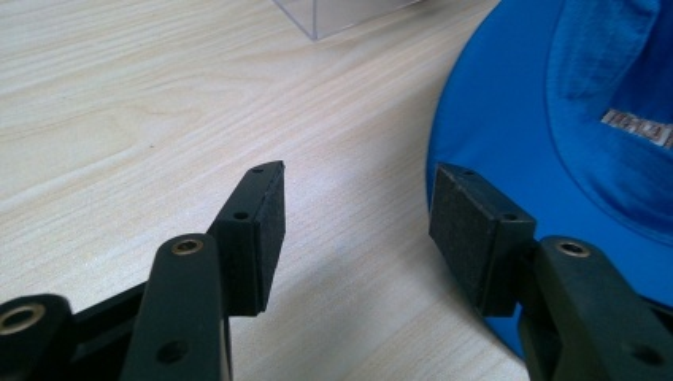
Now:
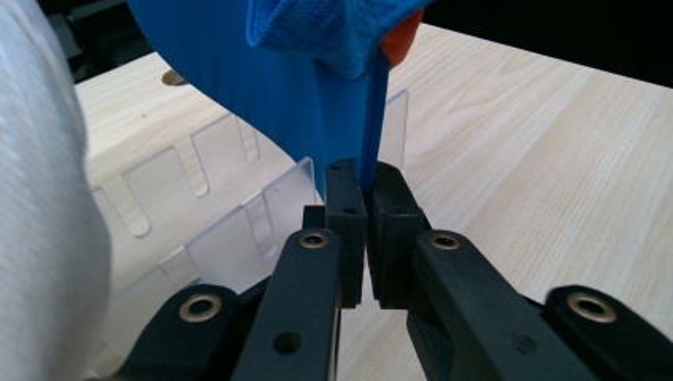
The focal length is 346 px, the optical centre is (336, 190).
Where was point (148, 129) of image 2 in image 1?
out of view
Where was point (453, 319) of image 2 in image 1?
on the gripper
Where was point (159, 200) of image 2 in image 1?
out of view
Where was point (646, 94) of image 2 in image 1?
out of view
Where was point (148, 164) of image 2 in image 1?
out of view
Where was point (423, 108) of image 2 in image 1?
out of view
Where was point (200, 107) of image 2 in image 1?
out of view
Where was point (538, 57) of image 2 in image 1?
out of view
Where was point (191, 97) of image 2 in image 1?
out of view
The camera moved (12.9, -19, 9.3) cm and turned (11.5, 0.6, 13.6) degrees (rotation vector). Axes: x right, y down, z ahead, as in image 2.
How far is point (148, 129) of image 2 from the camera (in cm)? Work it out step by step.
Same point in image 1: out of view, so can't triangulate
Depth ≈ 30.6 cm
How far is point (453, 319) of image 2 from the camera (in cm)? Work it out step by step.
Same point in image 1: it moves with the camera, so can't triangulate
Depth ≈ 5.8 cm
